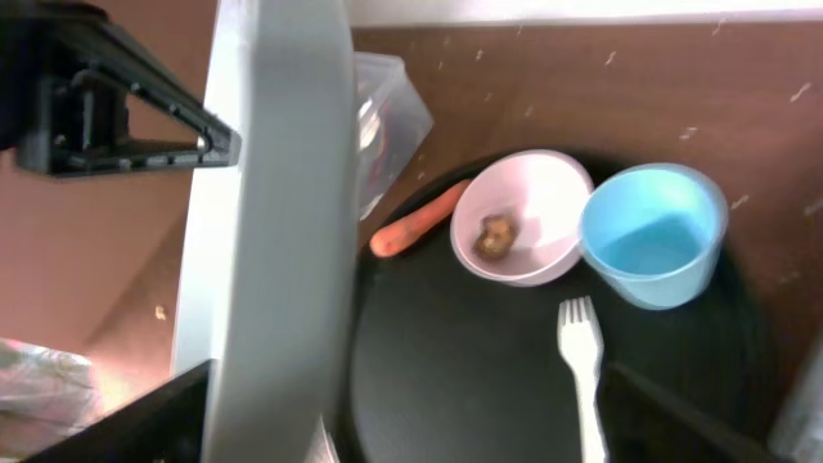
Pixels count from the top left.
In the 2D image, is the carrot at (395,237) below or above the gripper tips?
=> above
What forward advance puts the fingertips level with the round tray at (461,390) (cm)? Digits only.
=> 19.3
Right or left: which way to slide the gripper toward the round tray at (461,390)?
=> right
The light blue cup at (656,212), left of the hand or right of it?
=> right
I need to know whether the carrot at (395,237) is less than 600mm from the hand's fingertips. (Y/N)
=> Y
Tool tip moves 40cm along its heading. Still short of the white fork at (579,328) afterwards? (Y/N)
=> N
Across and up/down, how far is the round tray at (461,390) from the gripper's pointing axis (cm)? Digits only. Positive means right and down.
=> [4.3, 19.7]
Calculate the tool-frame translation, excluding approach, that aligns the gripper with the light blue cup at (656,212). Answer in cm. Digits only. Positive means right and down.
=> [16.8, 3.5]
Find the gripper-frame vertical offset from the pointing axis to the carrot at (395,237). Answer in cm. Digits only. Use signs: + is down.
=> 11.9
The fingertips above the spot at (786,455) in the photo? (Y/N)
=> Y
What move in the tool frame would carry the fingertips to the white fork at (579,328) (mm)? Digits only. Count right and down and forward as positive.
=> [128, 127, 185]
